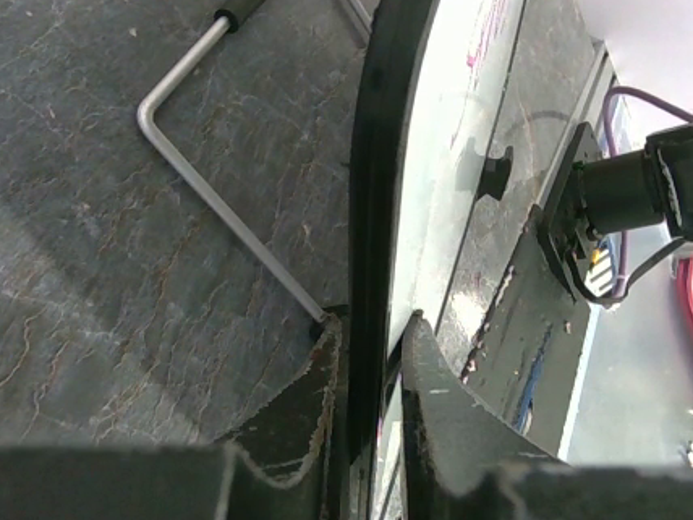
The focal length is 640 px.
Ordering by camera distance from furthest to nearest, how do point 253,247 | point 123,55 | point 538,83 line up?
point 538,83 → point 253,247 → point 123,55

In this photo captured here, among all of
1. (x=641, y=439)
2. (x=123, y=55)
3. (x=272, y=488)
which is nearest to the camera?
(x=272, y=488)

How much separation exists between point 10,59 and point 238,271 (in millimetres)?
95

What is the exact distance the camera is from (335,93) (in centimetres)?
29.2

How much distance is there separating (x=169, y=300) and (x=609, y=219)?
0.401 m

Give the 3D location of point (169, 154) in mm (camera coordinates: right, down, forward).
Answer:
(-58, -35, 212)

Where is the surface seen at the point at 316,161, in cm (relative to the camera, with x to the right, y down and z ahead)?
(-1.3, -4.2, 27.3)

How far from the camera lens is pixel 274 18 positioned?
268 mm

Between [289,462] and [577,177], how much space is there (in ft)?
1.582

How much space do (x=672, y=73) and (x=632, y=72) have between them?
45 mm

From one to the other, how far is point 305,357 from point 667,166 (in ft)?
1.129

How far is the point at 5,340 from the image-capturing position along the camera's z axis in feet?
0.541

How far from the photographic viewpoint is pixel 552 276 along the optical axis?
1.527 feet

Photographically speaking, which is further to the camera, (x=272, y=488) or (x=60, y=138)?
(x=60, y=138)

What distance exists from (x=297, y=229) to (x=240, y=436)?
0.571ft

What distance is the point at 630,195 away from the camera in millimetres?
481

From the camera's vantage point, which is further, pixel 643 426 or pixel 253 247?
pixel 643 426

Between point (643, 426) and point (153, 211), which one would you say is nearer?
point (153, 211)

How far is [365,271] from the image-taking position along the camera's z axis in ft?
0.292

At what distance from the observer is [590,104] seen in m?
0.640

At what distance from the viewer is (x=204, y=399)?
208 millimetres

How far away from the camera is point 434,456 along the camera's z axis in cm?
7.9

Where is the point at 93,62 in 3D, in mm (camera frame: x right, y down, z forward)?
(-77, -61, 198)
